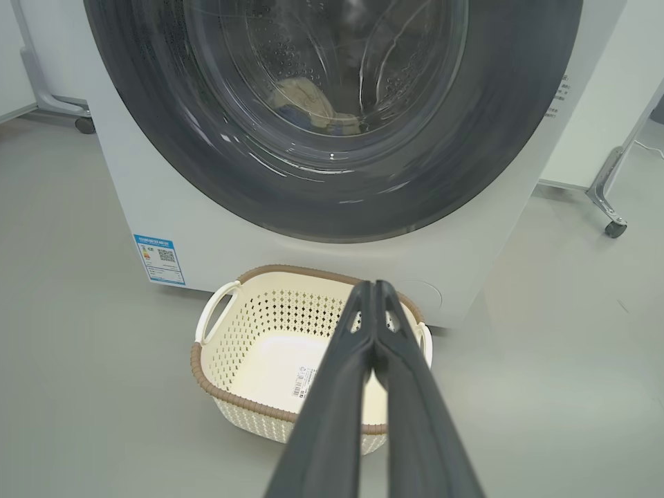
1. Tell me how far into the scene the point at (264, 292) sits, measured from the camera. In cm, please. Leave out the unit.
56.3
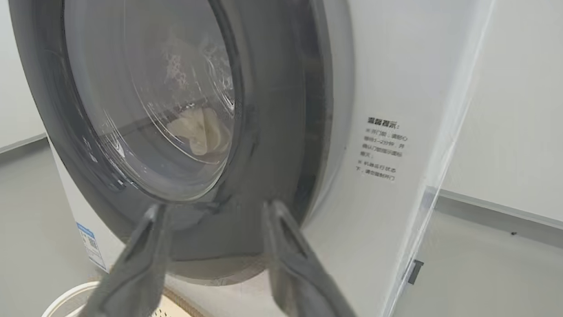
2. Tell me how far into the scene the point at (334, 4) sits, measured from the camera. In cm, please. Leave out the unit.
25.1
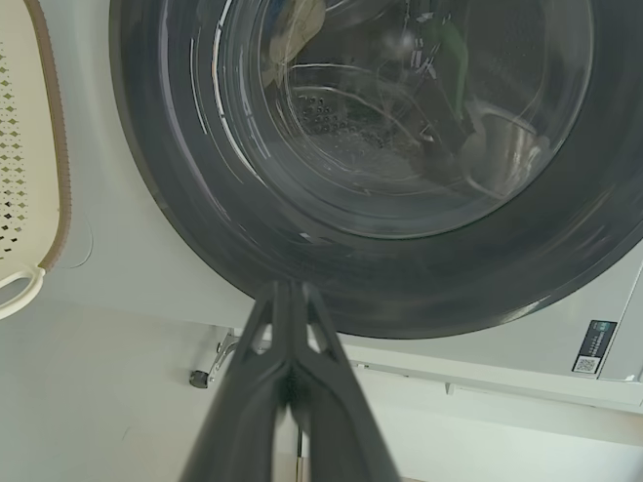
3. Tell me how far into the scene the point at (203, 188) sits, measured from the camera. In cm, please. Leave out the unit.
43.3
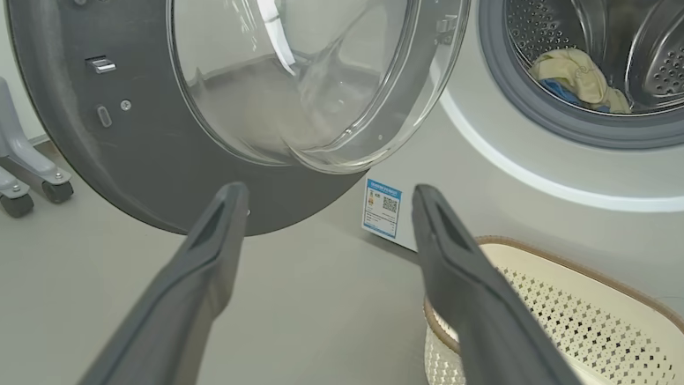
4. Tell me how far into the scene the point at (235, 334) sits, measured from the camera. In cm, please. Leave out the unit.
66.5
